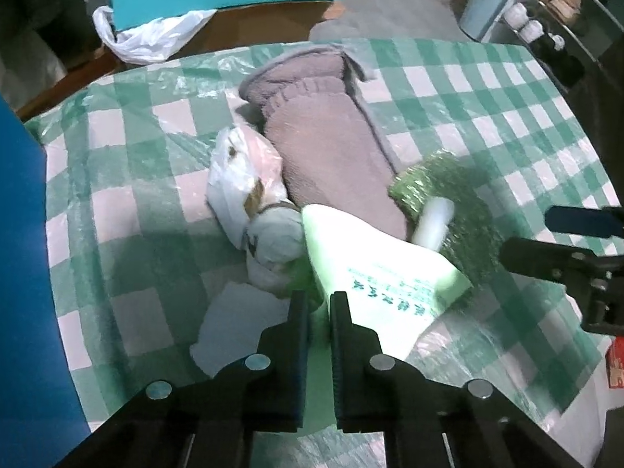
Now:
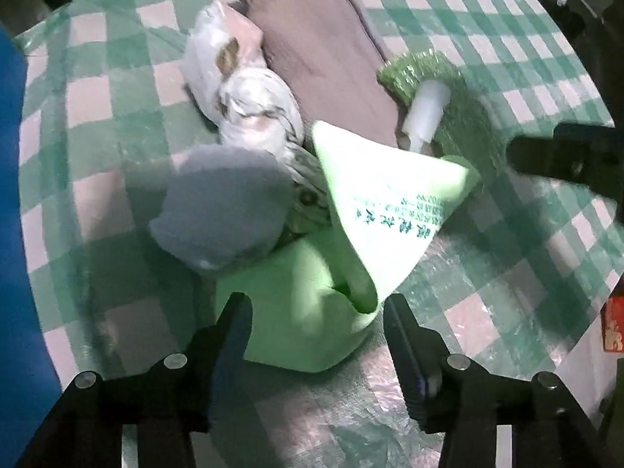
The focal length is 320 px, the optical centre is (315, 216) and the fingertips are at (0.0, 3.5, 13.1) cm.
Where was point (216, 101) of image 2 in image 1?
[245, 240]
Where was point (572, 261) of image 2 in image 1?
[565, 336]
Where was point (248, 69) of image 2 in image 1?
[272, 210]
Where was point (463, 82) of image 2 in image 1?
[467, 183]
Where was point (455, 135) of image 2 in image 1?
[458, 247]
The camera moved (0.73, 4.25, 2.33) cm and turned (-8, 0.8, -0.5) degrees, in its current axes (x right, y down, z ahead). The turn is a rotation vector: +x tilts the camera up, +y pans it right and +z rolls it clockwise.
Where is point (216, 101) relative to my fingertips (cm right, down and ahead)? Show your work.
Match in image 1: (245, 240)
Lens distortion: too large to triangulate
Estimated depth ≈ 13.6 cm
Right of the camera ≈ -4.5 cm
Down from the camera ≈ -5.4 cm
From the fingertips = (right, down, depth) − fingertips = (-4.5, -5.4, 13.6) − (0.0, 3.5, 13.1) = (-4.5, -8.9, 0.5) cm
Between the fingers? no
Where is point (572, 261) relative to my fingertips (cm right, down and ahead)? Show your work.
Match in image 1: (565, 336)
Lens distortion: too large to triangulate
Estimated depth ≈ 20.6 cm
Right of the camera ≈ 22.1 cm
Down from the camera ≈ 3.8 cm
From the fingertips = (right, down, depth) − fingertips = (22.1, 3.8, 20.6) − (0.0, 3.5, 13.1) = (22.1, 0.3, 7.5) cm
Between the fingers? no
